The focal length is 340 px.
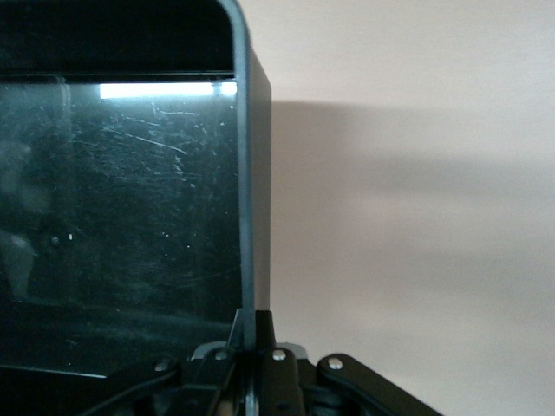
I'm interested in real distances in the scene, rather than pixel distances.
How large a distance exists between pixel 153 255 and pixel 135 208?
0.03 metres

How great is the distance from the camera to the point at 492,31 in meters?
0.24

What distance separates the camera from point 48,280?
0.803 feet

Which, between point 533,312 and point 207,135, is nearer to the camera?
point 207,135

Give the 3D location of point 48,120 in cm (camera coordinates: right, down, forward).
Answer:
(-15.0, -5.8, 21.5)

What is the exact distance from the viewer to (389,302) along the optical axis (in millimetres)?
312

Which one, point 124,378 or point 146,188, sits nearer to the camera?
point 124,378

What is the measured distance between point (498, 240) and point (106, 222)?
31.1cm

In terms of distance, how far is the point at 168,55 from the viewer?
0.17m

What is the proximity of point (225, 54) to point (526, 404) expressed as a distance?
40.8 cm

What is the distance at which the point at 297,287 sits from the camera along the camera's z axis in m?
0.32

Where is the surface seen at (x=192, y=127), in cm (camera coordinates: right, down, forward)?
(-5.4, -5.0, 20.7)

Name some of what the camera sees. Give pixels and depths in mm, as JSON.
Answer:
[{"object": "box", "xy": [247, 191], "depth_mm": 109}]

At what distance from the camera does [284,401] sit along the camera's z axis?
0.09m

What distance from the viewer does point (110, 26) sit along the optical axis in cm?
13.9

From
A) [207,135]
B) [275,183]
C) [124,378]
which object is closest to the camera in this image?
[124,378]

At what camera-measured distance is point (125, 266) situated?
0.24 metres

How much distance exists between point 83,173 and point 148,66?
87mm
